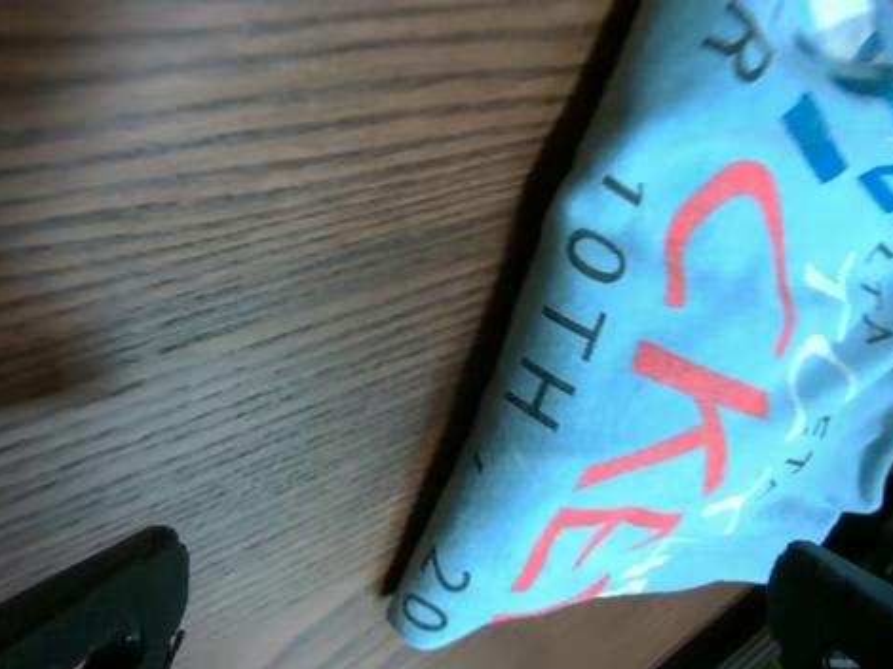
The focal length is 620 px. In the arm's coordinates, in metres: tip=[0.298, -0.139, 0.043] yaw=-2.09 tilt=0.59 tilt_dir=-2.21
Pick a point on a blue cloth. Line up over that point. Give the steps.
Blue cloth: at (816, 198)
Where the gripper would land: (333, 384)
Gap right in the image ≈ 0.134 m
Gap up in the image ≈ 0.028 m
Image right, in the arm's axes = (cos(yaw), sin(yaw)) = (cos(-2.09), sin(-2.09)) = (-0.496, -0.868)
Image up, in the arm's axes = (-sin(yaw), cos(yaw)) = (0.868, -0.496)
Move = gap right × image right + gap up × image up = 0.134 × (-0.496, -0.868) + 0.028 × (0.868, -0.496) = (-0.042, -0.130) m
Goal = tip + move = (0.298, -0.139) + (-0.042, -0.130) = (0.256, -0.269) m
Length of the move = √((-0.042)² + (-0.130)²) = 0.137 m
Lined up before the move (within 0.02 m)? 0.137 ≥ 0.02, so no
